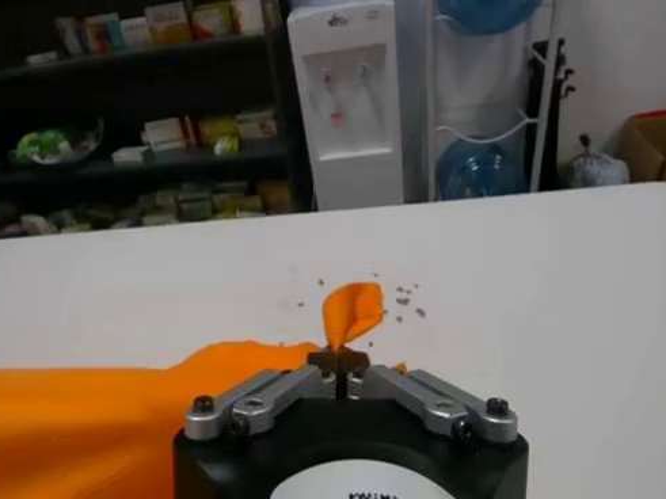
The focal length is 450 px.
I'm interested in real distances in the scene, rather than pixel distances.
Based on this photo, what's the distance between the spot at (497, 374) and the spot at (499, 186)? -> 133 centimetres
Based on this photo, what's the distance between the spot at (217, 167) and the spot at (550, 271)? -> 166 centimetres
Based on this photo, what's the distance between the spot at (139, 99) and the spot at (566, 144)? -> 170 centimetres
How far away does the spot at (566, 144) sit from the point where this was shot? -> 178 centimetres
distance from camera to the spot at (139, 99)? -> 176 centimetres
